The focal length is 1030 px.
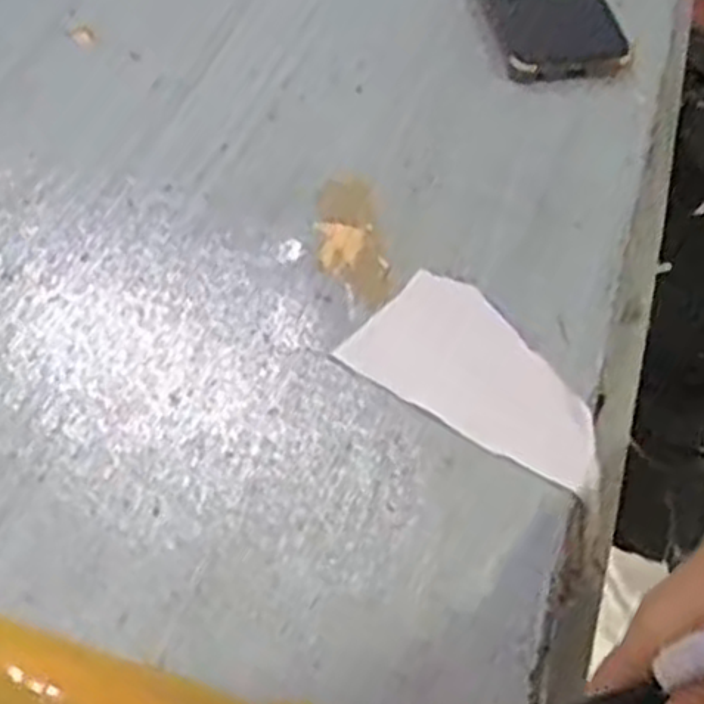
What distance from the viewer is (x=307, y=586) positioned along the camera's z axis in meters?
0.42

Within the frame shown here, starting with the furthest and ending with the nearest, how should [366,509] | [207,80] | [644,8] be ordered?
[644,8], [207,80], [366,509]

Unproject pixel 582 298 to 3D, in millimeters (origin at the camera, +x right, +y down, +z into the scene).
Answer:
(119, -28, 526)

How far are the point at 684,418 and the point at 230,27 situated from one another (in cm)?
61.0

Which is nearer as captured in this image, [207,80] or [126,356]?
[126,356]

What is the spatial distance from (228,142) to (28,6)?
170 mm

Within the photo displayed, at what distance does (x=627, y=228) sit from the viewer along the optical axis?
0.57 meters

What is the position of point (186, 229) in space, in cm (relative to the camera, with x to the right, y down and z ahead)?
(-8.7, -6.4, 54.1)

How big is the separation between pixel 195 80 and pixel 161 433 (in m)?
0.25

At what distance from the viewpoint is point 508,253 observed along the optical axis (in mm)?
532

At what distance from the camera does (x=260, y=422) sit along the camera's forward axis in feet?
1.54

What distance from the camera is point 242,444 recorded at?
1.514 feet

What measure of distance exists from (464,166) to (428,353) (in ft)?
0.44

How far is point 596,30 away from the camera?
0.65m

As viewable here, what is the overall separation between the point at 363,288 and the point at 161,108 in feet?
0.60

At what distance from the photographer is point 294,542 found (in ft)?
1.42

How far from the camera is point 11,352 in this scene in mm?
483

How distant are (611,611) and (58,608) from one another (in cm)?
69.9

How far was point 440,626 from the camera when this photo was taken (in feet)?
1.35

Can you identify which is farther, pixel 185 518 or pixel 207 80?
pixel 207 80

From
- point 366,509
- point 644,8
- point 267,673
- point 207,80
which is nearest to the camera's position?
point 267,673

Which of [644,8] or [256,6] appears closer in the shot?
[256,6]

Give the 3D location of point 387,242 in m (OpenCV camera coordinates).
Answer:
(0.019, -0.058, 0.540)
